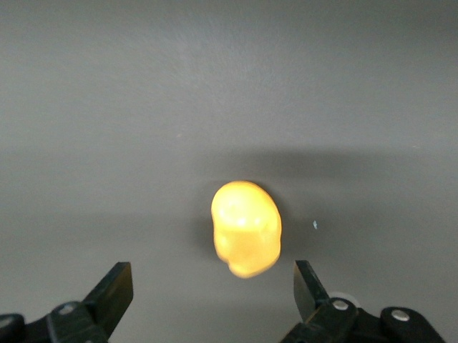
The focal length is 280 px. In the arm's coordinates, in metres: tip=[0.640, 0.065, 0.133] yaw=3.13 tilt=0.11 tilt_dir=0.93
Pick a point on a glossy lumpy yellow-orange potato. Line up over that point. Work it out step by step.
Glossy lumpy yellow-orange potato: pixel (245, 216)
Going straight down, the gripper lands at: (226, 226)
Gap right in the picture ≈ 0.018 m
Gap up in the picture ≈ 0.009 m
Picture right, in the arm's axes = (cos(yaw), sin(yaw)) = (cos(3.13), sin(3.13)) = (-1.000, 0.012)
Picture up, in the arm's axes = (-sin(yaw), cos(yaw)) = (-0.012, -1.000)
Move = gap right · picture right + gap up · picture up = 0.018 · (-1.000, 0.012) + 0.009 · (-0.012, -1.000) = (-0.018, -0.009) m
Goal = tip + move = (0.640, 0.065) + (-0.018, -0.009) = (0.622, 0.056) m
Distance to move = √((-0.018)² + (-0.009)²) = 0.02012 m
Already lined up (within 0.02 m)? 0.02012 ≥ 0.02, so no
